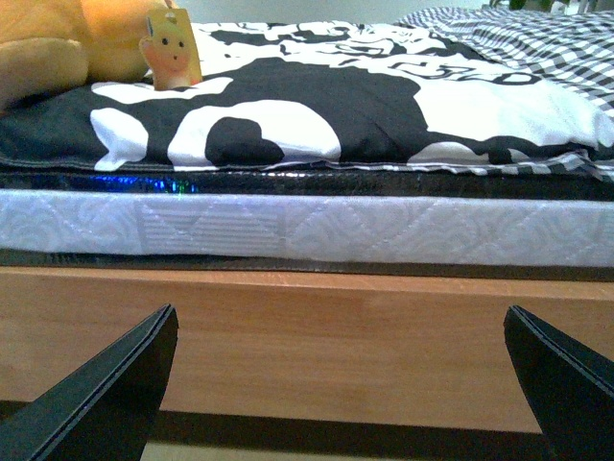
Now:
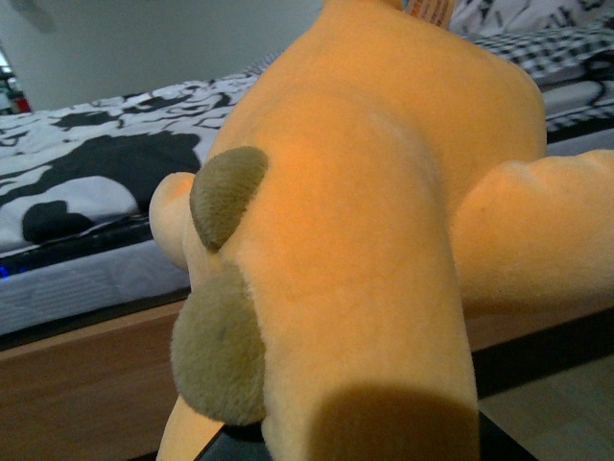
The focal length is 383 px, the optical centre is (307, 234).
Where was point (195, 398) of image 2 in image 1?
moved
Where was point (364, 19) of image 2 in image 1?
out of view
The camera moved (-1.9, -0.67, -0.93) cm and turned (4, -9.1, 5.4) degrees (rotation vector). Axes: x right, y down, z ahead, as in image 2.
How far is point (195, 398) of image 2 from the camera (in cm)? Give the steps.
In image 1: it moved, so can't triangulate
Depth by eye ≈ 6.1 cm
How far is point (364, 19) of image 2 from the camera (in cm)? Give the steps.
In image 1: out of view, so can't triangulate
Depth by eye ≈ 12.3 cm
